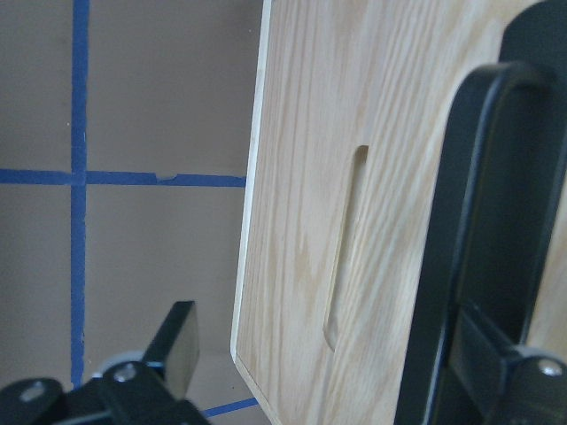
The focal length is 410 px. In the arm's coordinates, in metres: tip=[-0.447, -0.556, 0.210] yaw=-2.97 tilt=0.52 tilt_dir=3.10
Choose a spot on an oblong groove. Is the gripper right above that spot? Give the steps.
Oblong groove: pixel (345, 249)
Where the gripper would land: (183, 192)
Error right in the picture ≈ 0.055 m
Error up in the picture ≈ -0.009 m
Picture right, in the arm's axes = (cos(yaw), sin(yaw)) = (cos(-2.97), sin(-2.97)) = (-0.985, -0.171)
Picture up, in the arm's axes = (-sin(yaw), cos(yaw)) = (0.171, -0.985)
Move = error right * picture right + error up * picture up = 0.055 * (-0.985, -0.171) + (-0.009) * (0.171, -0.985) = (-0.056, -0.001) m
New position = tip + move = (-0.447, -0.556) + (-0.056, -0.001) = (-0.503, -0.557) m
Length of the move = sqrt((-0.056)^2 + (-0.001)^2) = 0.056 m
Lined up (within 0.02 m)? 0.056 >= 0.02, so no
